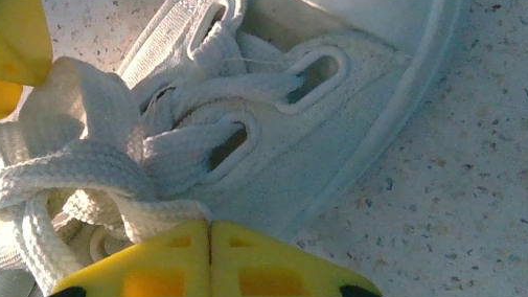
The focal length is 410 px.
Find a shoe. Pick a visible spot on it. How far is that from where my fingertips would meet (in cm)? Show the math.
Where the fingertips would meet: pixel (211, 242), depth ~ 9.3 cm
Shoe: pixel (289, 59), depth ~ 11.5 cm
Forward = object depth - fingertip depth = 11.5 - 9.3 = 2.2 cm
Right of the fingertips ~ 2.2 cm
Down from the fingertips ~ -4.3 cm
Straight-line distance = sqrt(forward**2 + right**2 + down**2) = sqrt(2.2**2 + 2.2**2 + (-4.3)**2) = 5.3 cm
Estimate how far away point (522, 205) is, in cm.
13.8
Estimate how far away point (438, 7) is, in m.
0.11
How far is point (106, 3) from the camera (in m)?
0.21
